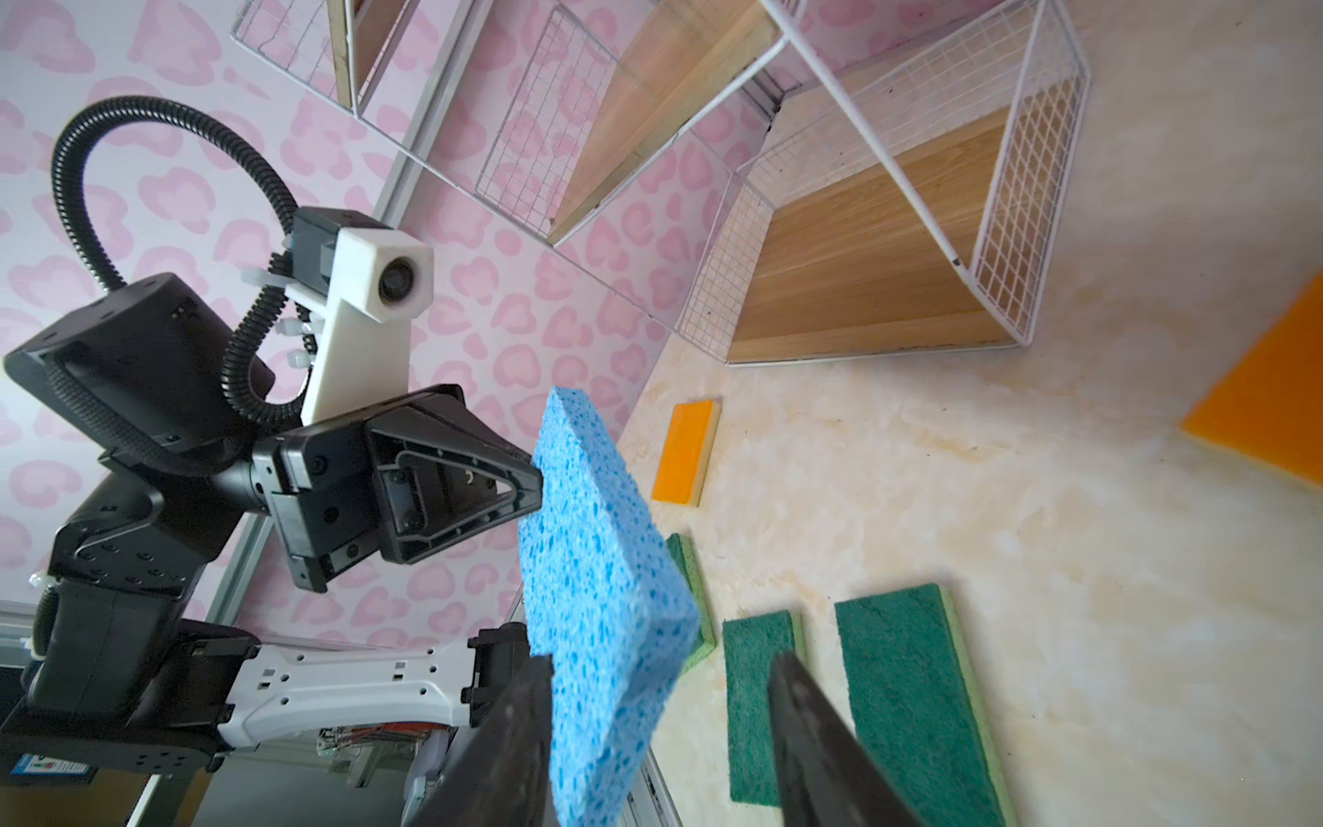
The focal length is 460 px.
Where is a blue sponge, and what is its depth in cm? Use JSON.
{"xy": [608, 601], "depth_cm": 11.8}
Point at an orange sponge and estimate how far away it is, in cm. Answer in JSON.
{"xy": [686, 449], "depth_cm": 53.6}
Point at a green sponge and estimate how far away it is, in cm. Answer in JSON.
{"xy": [916, 708], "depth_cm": 26.3}
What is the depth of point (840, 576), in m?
0.350
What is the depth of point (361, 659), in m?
0.429
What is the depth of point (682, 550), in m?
0.483
